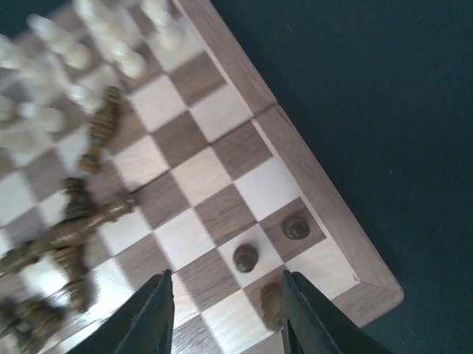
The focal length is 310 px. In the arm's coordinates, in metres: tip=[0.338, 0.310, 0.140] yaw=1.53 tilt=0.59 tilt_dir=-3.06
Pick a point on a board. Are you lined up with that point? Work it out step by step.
Board: at (218, 163)
Spot straight below the gripper: (237, 260)
Gap right in the picture: about -0.012 m
Gap up in the picture: about 0.060 m
Picture right, in the arm's axes = (cos(yaw), sin(yaw)) = (cos(1.53), sin(1.53)) = (0.041, 0.999)
Picture up, in the arm's axes = (-sin(yaw), cos(yaw)) = (-0.999, 0.041)
Move = gap right * picture right + gap up * picture up = -0.012 * (0.041, 0.999) + 0.060 * (-0.999, 0.041) = (-0.060, -0.010) m
Target = tip + move = (0.338, 0.310) + (-0.060, -0.010) = (0.278, 0.300) m
Distance to move = sqrt((-0.060)^2 + (-0.010)^2) = 0.061 m
Lined up (within 0.02 m)? 0.061 >= 0.02, so no
